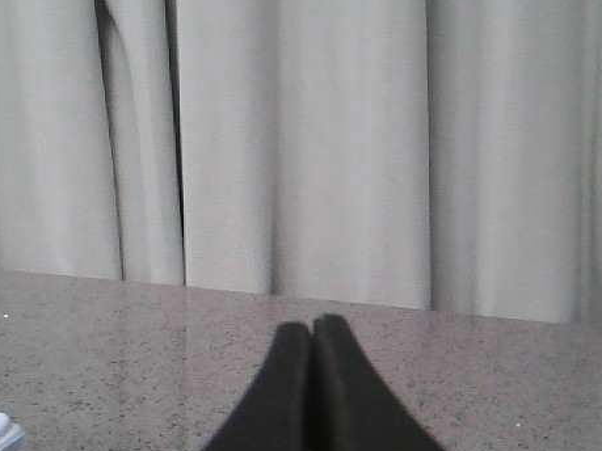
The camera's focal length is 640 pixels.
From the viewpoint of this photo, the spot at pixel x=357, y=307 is 0.654 m away.
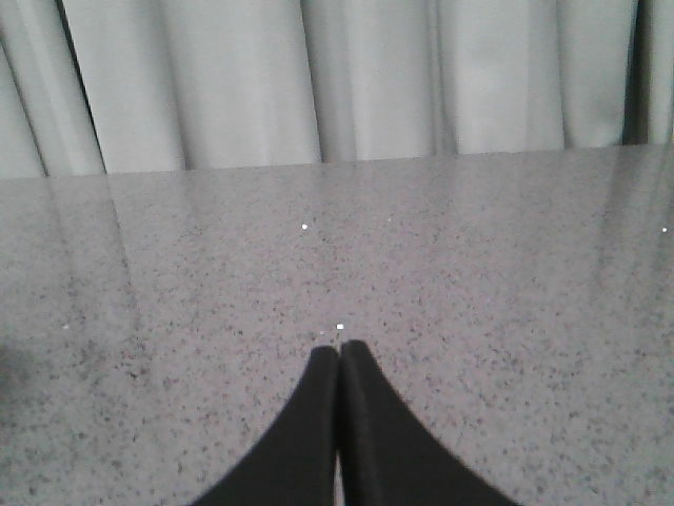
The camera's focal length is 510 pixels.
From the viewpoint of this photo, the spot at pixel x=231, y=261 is 0.386 m away.
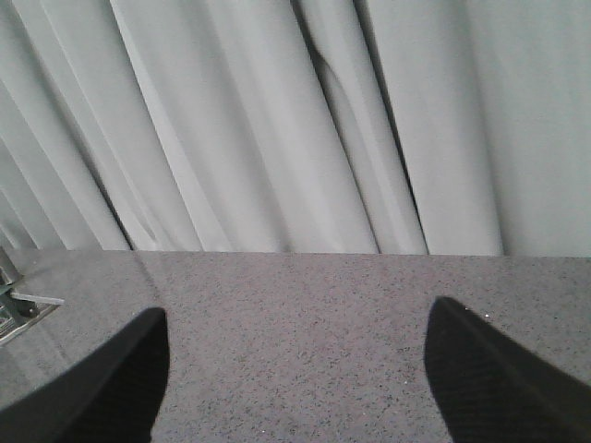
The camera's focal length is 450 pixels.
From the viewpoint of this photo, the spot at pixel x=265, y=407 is 0.470 m away.
